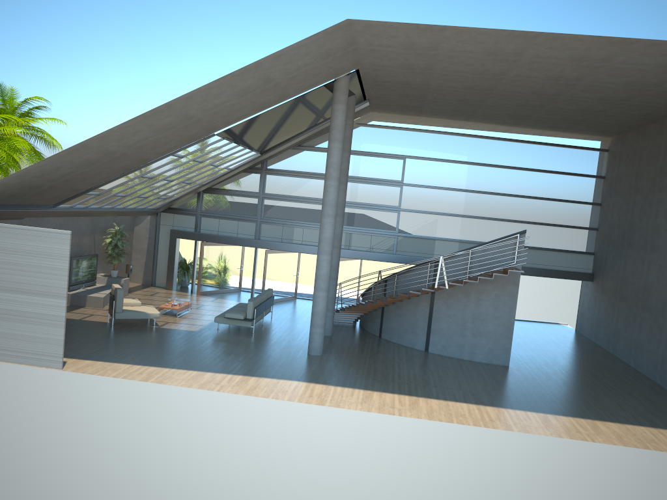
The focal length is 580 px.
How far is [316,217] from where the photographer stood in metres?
20.6

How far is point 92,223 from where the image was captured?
1926 cm

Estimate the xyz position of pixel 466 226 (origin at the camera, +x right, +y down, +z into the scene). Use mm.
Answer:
(4704, -821, 20498)

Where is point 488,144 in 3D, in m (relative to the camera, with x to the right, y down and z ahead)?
(5.47, -3.71, 20.34)

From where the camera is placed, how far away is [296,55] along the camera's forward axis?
11205 mm

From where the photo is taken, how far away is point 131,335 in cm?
1459

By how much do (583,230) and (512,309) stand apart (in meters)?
7.43

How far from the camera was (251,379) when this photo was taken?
39.4ft

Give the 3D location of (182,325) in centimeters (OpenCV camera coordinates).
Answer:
(-425, 212, 1627)

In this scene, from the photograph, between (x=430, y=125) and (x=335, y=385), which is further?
(x=430, y=125)

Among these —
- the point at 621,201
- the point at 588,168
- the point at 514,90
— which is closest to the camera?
the point at 514,90

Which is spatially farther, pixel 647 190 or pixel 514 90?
pixel 647 190

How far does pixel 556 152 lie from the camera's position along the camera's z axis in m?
20.5

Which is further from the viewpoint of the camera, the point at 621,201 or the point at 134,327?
the point at 621,201

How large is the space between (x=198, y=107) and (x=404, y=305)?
26.3 feet

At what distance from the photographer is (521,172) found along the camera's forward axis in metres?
20.5

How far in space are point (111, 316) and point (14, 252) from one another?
4.52 metres

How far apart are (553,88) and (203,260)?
13.1 meters

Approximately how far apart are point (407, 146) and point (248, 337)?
9.01 metres

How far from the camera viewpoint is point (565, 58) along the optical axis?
1148cm

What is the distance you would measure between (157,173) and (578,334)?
15569 millimetres

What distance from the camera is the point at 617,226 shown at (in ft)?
62.3

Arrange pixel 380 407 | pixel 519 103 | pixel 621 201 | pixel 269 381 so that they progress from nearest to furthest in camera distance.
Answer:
pixel 380 407
pixel 269 381
pixel 519 103
pixel 621 201
